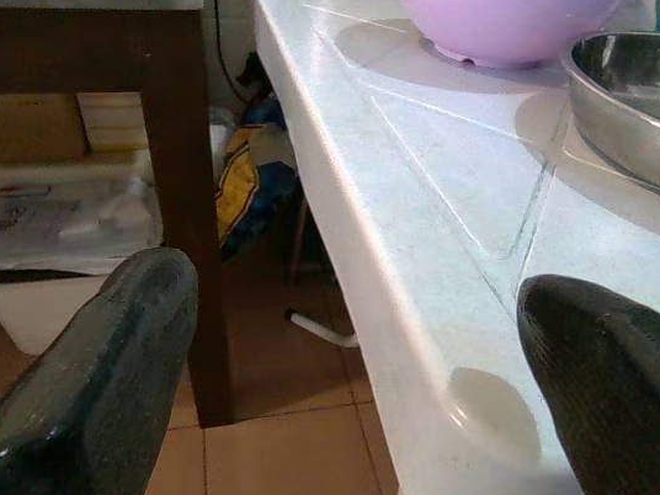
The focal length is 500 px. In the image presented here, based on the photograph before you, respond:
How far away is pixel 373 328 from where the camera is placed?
15.1 cm

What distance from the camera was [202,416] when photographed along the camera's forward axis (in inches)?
33.16

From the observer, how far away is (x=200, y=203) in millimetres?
551

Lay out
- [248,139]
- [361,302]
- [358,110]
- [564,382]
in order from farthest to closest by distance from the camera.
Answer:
[248,139]
[358,110]
[361,302]
[564,382]

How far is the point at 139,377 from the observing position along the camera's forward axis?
7.0 cm

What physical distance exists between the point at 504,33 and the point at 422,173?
4.75 inches

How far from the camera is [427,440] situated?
11.8cm

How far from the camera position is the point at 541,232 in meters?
0.168

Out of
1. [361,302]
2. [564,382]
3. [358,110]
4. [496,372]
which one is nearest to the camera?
[564,382]

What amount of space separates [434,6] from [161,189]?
354mm

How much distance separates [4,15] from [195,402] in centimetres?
60.9

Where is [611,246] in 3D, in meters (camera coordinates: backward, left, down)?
(-0.164, -0.092, 0.000)

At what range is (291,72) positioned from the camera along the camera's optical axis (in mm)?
281

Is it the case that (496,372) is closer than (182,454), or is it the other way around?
(496,372)

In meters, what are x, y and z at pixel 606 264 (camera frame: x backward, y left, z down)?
(-0.157, -0.086, 0.005)

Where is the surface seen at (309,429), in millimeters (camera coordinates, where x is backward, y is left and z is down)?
(-876, 36, 319)

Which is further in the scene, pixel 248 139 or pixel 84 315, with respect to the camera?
pixel 248 139

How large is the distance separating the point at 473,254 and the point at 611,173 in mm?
93

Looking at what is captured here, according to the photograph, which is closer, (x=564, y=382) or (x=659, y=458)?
(x=659, y=458)

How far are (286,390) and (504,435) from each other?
0.856 metres

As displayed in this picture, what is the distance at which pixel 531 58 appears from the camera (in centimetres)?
27.9

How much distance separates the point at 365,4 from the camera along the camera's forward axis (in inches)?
15.89

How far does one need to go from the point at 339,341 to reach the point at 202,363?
0.907 feet
